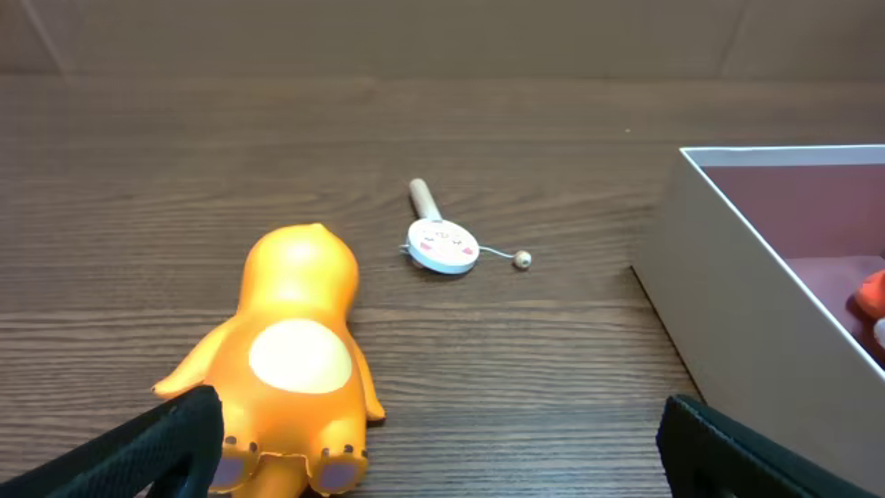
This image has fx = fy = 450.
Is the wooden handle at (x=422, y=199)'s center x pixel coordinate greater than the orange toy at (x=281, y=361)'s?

yes

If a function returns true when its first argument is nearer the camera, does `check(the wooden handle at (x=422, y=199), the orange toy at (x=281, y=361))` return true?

no

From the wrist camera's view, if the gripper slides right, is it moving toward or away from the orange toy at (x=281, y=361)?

away from

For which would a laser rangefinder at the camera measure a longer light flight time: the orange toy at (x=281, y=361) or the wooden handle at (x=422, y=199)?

the wooden handle

